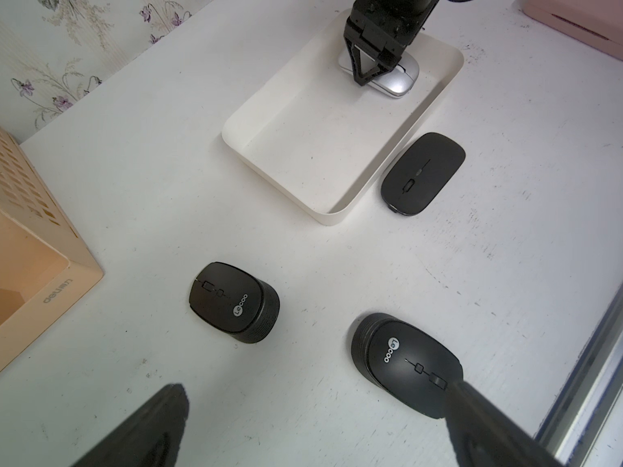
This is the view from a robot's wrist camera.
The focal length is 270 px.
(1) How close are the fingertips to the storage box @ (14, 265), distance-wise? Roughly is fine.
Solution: Around 38 cm, I'd say.
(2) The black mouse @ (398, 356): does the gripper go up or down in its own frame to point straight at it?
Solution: The gripper should go down.
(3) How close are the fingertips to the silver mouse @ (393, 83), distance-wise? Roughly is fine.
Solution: Around 37 cm, I'd say.
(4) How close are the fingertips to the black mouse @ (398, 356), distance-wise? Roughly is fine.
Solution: Around 16 cm, I'd say.
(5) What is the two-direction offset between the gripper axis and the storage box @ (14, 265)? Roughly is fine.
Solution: Move the gripper 33 cm left and 7 cm down.
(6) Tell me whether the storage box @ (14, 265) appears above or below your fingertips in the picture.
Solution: In the picture, the storage box @ (14, 265) is above the fingertips.
